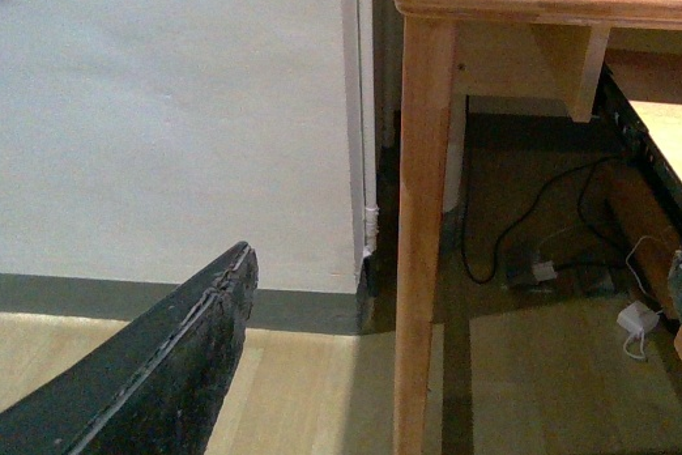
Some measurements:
<question>Please estimate how far the desk leg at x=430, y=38 lies ahead of the gripper tips along its pointing axis.</question>
<answer>Roughly 27.8cm</answer>
<question>Follow the gripper's pointing line: does it get within 1.7cm of the desk leg?</question>
<answer>Nope</answer>
